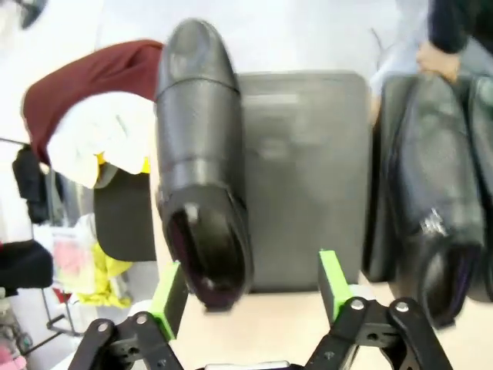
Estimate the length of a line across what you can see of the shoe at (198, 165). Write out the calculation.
Real size ≈ 7.1 cm
Endpoints: (159, 168), (244, 162)
Size in the image = sqrt((244 - 159)^2 + (168 - 162)^2) = 85 px
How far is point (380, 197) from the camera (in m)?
0.285
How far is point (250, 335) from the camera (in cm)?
38.9
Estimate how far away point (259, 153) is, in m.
0.282
